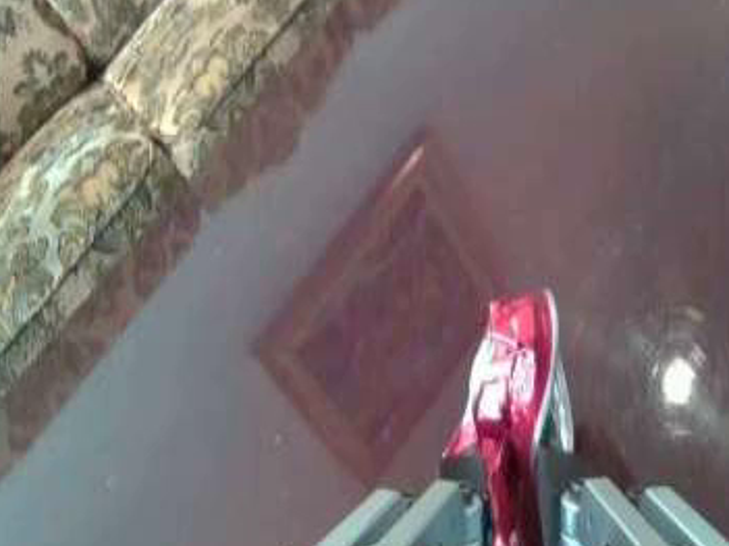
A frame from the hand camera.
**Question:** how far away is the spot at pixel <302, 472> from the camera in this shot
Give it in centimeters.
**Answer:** 36.9 cm.

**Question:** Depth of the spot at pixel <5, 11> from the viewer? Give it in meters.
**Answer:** 1.437 m.

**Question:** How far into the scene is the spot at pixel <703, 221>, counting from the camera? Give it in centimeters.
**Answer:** 29.4 cm.

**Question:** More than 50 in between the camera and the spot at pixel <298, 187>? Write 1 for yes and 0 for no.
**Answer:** 0

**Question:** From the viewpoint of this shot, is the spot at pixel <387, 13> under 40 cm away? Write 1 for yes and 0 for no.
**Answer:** 0

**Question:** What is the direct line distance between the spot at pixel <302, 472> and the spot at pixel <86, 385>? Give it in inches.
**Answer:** 11.3 in.

